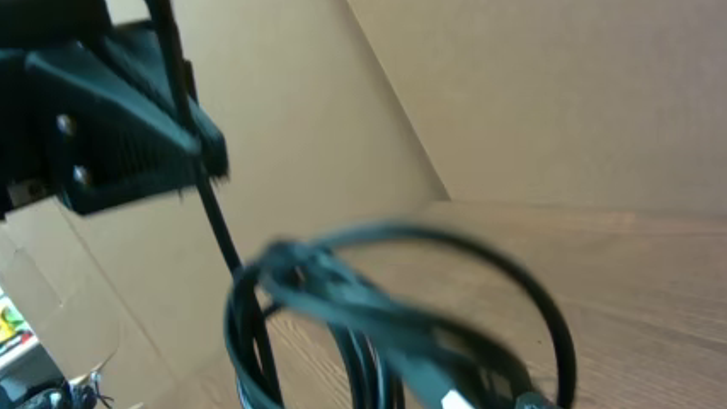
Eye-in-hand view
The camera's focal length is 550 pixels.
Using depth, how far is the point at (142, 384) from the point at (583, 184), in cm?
77.6 cm
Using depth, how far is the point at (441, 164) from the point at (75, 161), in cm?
86.7 cm
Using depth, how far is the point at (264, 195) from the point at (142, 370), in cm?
38.0 cm
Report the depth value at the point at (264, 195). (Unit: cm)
100.0 cm
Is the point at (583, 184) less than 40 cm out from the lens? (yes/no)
no
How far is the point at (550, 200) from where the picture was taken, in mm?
817 mm
